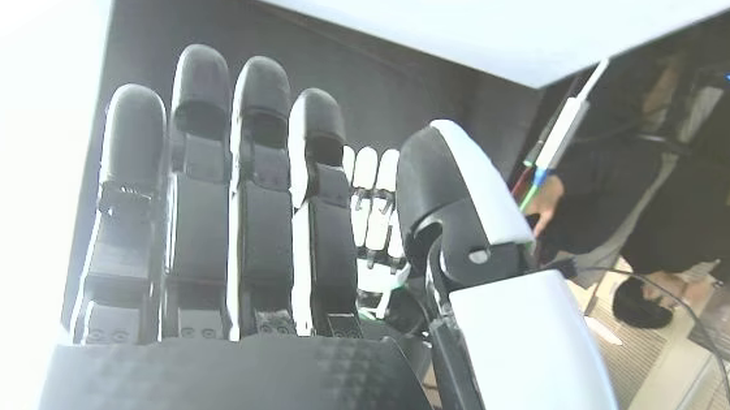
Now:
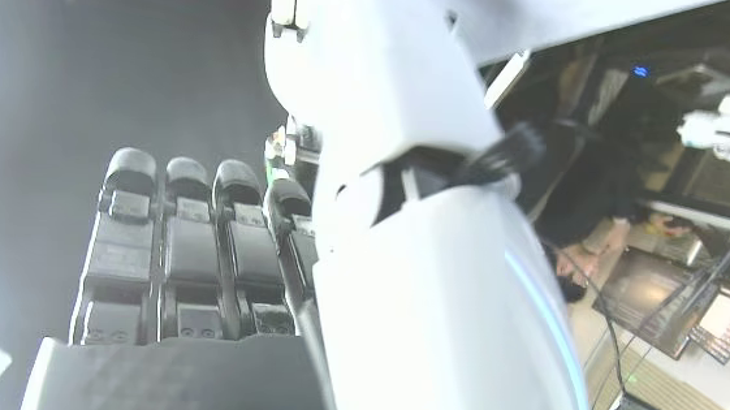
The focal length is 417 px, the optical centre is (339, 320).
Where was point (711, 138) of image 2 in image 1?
out of view
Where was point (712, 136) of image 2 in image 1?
out of view
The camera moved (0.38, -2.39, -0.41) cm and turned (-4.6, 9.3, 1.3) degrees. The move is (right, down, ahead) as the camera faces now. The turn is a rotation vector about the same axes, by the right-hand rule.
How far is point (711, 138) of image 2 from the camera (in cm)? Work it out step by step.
In image 1: out of view, so can't triangulate
Depth ≈ 74.1 cm
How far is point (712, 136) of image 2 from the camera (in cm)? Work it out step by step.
In image 1: out of view, so can't triangulate
Depth ≈ 73.5 cm
